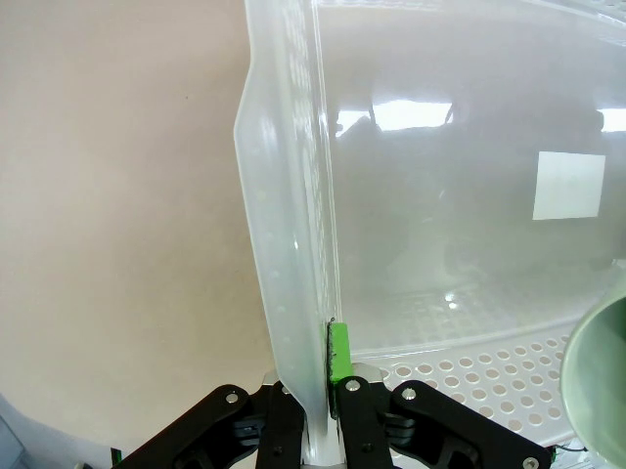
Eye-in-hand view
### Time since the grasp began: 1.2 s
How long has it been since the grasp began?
It has been 1.2 s since the grasp began.

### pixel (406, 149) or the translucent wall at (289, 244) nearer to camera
the translucent wall at (289, 244)

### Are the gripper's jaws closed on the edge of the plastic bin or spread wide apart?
The jaws are closed on the edge of the plastic bin.

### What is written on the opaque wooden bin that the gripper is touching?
The bin isn't opaque wood; it is translucent plastic, and no writing is visible on it.

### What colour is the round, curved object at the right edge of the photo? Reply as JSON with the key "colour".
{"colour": "light green"}

